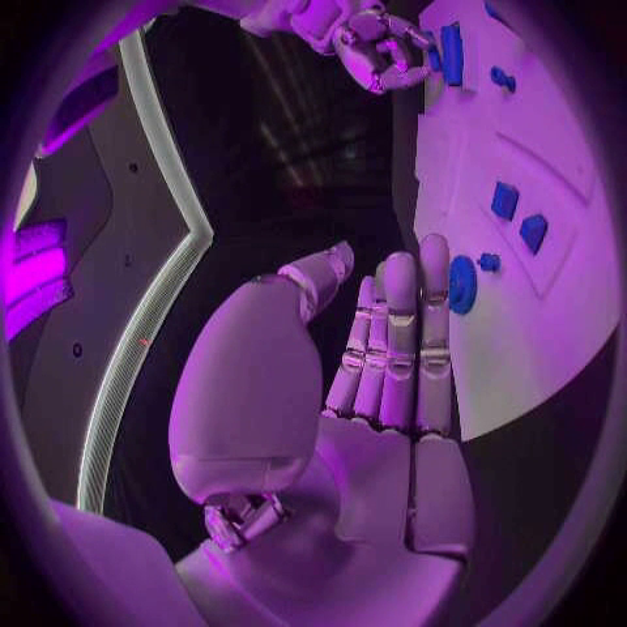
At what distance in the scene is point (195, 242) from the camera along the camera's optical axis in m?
1.625

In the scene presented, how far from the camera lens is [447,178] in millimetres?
186

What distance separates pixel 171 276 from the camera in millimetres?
1441

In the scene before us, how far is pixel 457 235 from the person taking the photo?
7.31 inches

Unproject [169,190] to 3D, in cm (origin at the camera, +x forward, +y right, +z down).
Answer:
(123.8, -146.7, -99.8)

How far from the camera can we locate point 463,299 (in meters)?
0.171

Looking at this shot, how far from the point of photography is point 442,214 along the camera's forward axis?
223 millimetres

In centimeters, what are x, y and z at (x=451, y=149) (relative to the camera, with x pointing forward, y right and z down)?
(16.0, 18.9, -18.4)

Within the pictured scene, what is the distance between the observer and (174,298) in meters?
1.477

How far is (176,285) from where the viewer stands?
1492 mm

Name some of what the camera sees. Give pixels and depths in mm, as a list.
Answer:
- knob (463,282): 168 mm
